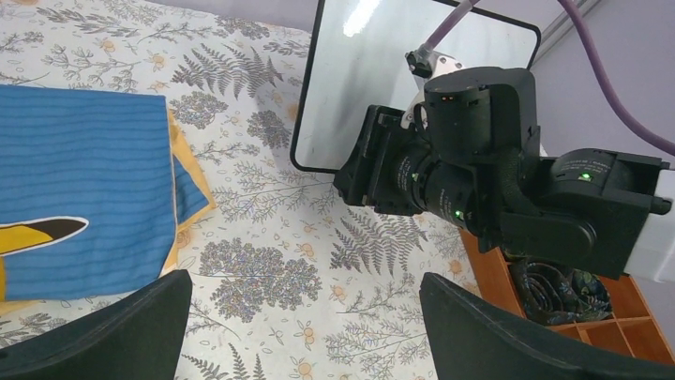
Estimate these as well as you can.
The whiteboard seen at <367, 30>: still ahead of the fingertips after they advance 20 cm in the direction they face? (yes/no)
yes
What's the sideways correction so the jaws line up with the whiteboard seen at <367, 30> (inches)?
2.3 in right, roughly.
